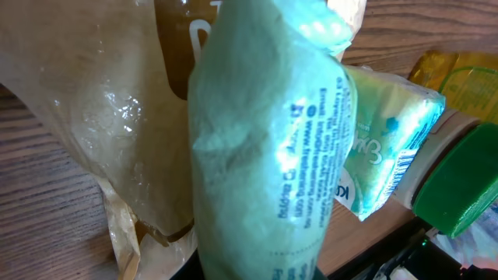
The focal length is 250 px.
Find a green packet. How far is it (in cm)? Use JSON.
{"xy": [400, 106], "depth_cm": 11.2}
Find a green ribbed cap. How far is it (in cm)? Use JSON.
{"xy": [459, 191], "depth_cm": 12.2}
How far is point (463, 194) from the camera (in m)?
0.121
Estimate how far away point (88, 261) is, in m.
0.124
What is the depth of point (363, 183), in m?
0.133
